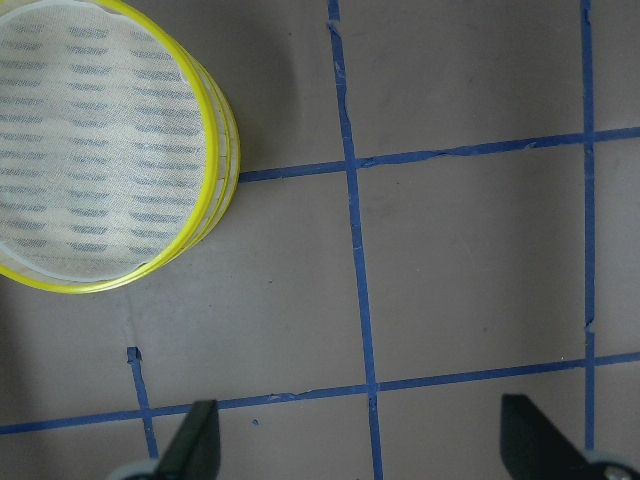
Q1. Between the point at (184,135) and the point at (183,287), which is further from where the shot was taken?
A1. point at (183,287)

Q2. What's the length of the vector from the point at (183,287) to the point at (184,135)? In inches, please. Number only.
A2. 6.9

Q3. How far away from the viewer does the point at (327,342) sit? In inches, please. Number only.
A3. 19.4

